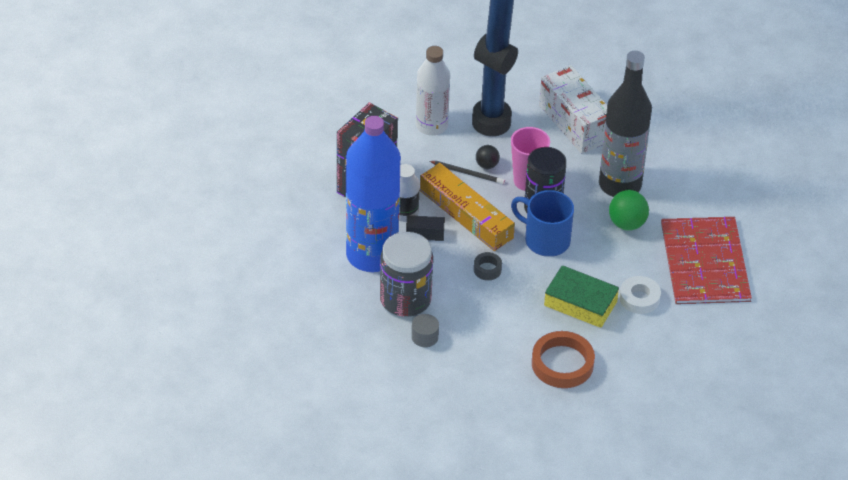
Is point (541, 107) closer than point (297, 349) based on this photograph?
No

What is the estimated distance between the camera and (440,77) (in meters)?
4.38

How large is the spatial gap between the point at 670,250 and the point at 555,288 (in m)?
0.23

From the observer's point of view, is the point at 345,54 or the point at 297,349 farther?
the point at 345,54

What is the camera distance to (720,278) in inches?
167.35

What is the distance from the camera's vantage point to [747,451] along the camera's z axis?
4.02 m

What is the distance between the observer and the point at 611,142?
4296 millimetres

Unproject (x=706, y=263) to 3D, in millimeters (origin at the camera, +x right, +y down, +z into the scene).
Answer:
(476, 40, 4273)

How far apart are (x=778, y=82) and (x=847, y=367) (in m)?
0.67

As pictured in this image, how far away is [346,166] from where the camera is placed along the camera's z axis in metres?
4.12

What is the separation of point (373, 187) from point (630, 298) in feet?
1.55

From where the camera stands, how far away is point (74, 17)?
465.3 centimetres

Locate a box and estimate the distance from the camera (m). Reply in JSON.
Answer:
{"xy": [574, 108], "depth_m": 4.426}

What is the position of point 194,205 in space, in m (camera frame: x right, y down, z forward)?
(-0.393, -0.059, 4.343)

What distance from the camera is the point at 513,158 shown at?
4343mm

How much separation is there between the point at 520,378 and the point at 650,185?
0.50 metres

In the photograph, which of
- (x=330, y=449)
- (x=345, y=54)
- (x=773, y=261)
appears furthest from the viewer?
(x=345, y=54)

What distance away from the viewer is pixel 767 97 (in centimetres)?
456.0
